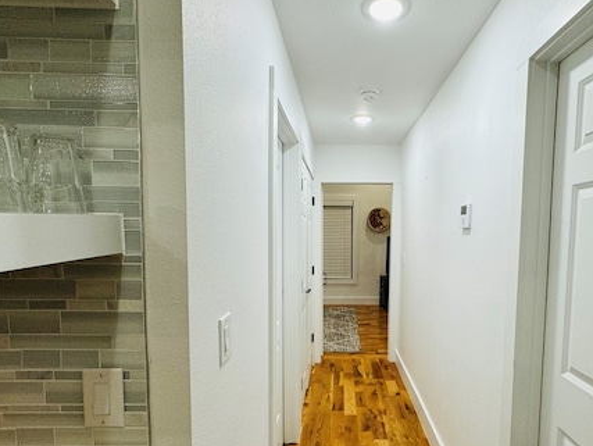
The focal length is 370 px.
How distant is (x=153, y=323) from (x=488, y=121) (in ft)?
4.88

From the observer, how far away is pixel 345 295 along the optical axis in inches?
277

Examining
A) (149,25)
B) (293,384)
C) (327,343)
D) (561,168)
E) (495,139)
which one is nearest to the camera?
(149,25)

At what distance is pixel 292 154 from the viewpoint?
8.11 feet

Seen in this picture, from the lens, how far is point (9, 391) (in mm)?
803

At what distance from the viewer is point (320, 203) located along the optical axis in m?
3.89

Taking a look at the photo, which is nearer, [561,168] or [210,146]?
[210,146]

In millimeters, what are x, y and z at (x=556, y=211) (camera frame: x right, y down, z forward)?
(854, -37, 1104)

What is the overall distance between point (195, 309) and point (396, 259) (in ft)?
10.8

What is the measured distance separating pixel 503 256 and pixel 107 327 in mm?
1266

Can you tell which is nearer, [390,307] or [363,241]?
[390,307]

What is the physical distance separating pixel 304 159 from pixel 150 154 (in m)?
2.13

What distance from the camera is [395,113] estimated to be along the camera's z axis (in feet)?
9.41

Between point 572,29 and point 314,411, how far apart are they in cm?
280

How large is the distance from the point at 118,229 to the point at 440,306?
1.94 m

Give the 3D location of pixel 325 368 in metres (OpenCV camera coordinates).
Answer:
(0.32, 1.53, 3.71)

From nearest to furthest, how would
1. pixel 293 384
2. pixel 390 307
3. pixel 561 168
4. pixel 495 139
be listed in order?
pixel 561 168
pixel 495 139
pixel 293 384
pixel 390 307

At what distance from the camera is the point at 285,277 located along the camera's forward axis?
2.44 metres

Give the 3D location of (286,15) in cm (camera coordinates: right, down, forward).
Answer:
(-2, -88, 171)

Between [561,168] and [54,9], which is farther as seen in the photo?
[561,168]

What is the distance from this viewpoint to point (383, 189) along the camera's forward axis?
698cm

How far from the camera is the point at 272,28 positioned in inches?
64.8

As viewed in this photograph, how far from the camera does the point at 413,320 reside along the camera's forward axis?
10.1 feet
